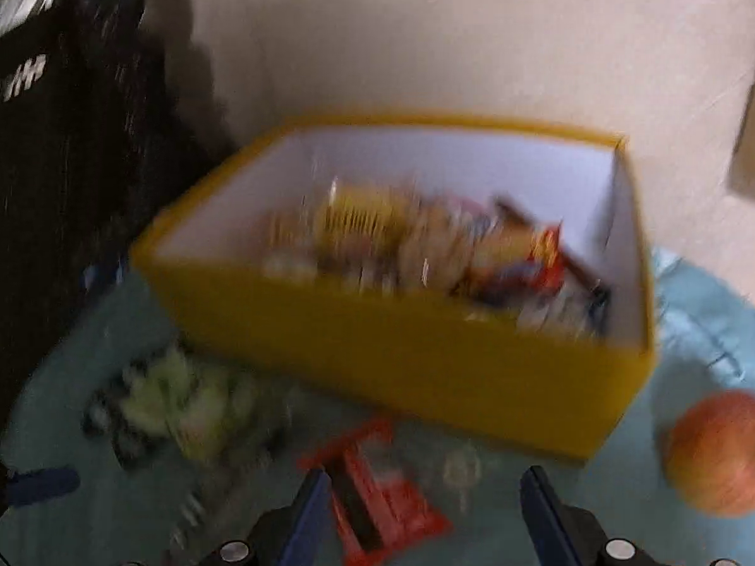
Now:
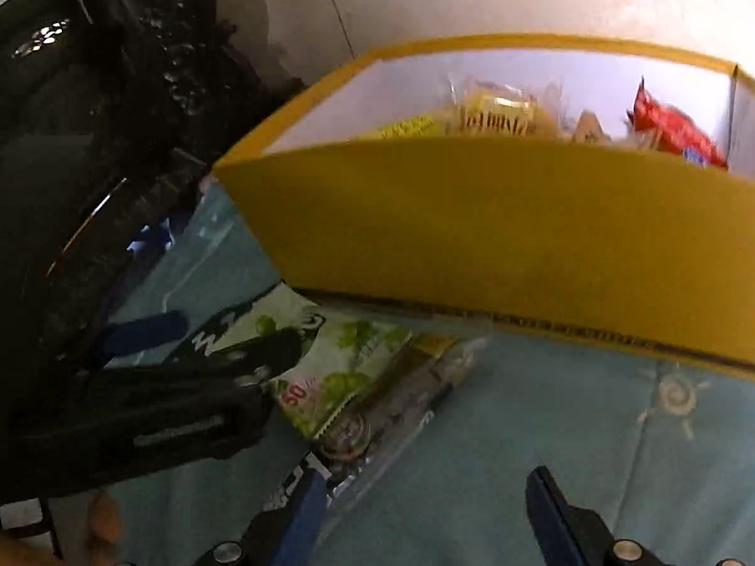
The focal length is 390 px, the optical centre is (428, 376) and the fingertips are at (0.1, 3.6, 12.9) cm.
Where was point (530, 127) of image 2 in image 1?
[386, 226]
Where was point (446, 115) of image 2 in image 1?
[322, 210]
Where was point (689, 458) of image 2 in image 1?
[459, 527]
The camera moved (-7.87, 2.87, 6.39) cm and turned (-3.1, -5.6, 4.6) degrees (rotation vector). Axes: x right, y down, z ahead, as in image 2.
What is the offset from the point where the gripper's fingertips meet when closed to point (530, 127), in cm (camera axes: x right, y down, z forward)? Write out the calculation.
Same point in image 1: (386, 226)
Lens distortion: too large to triangulate
Estimated depth ≈ 19.3 cm
Right of the camera ≈ 6.1 cm
Down from the camera ≈ -15.0 cm
From the fingertips = (right, down, depth) - fingertips = (6.1, -15.0, 19.3) - (0.1, 3.6, 12.9) = (6.0, -18.6, 6.4) cm
Is that point where the fingertips would close? no
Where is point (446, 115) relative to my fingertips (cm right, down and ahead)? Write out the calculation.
Same point in image 1: (322, 210)
Lens distortion: too large to triangulate
Estimated depth ≈ 22.3 cm
Right of the camera ≈ 1.3 cm
Down from the camera ≈ -17.9 cm
From the fingertips = (right, down, depth) - fingertips = (1.3, -17.9, 22.3) - (0.1, 3.6, 12.9) = (1.2, -21.5, 9.4) cm
Is that point where the fingertips would close? no
